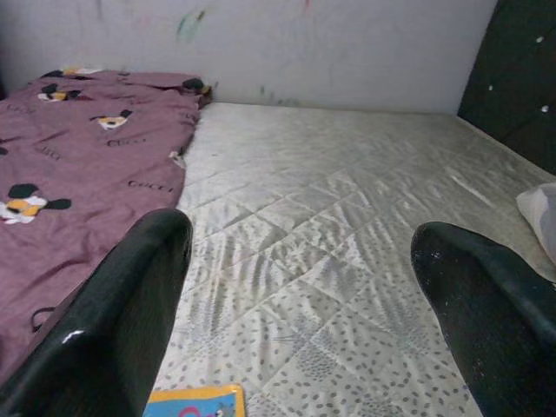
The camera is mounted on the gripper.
how far away is the surface at (81,238) from the camera in this shot
roughly 0.600 m
what depth is the surface at (151,258) at
roughly 0.073 m
how far away is the surface at (208,122) from the camera in this shot
roughly 1.178 m
